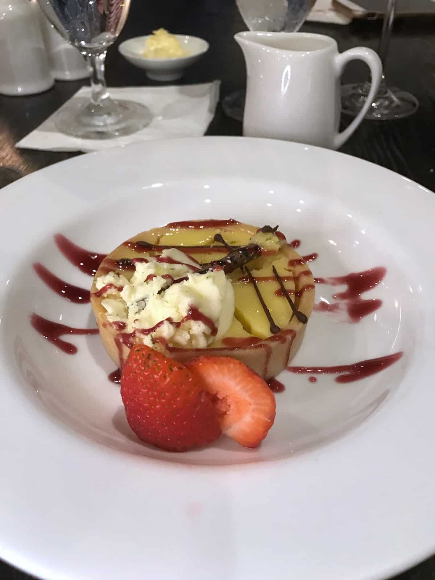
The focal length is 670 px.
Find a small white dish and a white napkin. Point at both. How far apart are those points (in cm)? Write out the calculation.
Small white dish: pixel (163, 64), depth: about 52.6 cm
White napkin: pixel (161, 105), depth: about 49.8 cm
Offset across the image: about 4.0 cm
Depth offset = 52.6 - 49.8 = 2.8 cm
Straight-line distance = sqrt(offset across the image^2 + depth offset^2) = sqrt(4.0^2 + 2.8^2) = 4.9 cm
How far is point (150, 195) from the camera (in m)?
0.396
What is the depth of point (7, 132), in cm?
47.2
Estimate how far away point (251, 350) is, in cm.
30.6
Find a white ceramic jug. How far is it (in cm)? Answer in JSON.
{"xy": [299, 86], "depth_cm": 38.8}
